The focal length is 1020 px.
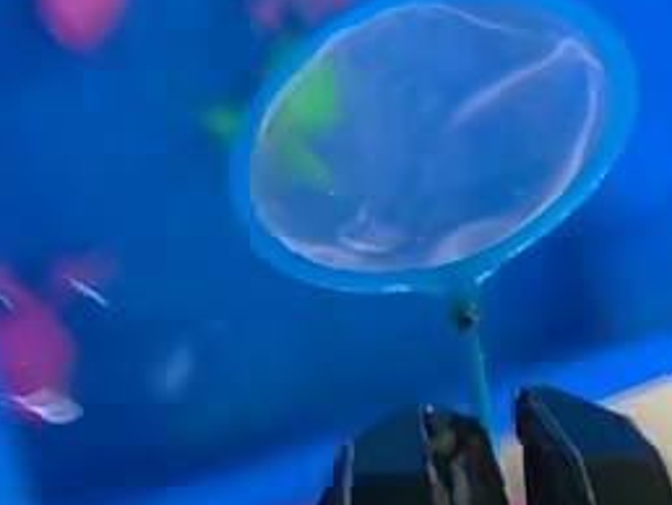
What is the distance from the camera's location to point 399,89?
0.188 meters

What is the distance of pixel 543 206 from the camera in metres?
0.183

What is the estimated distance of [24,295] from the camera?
222 mm

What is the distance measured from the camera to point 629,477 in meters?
0.071

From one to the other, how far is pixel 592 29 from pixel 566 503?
0.129 m

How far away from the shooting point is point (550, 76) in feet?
0.601

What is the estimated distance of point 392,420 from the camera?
84 millimetres

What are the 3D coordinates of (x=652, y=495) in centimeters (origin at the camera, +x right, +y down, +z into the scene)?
(2.2, 1.7, 6.9)

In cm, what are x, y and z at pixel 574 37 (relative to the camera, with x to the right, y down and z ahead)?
(4.2, -3.8, 18.1)

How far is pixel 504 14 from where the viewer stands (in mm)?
184

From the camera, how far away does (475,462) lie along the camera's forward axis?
7.8 centimetres

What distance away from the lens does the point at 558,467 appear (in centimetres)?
7.3

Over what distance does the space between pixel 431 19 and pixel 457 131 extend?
0.020 m

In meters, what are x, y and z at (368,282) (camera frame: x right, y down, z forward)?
(0.006, 0.006, 0.187)
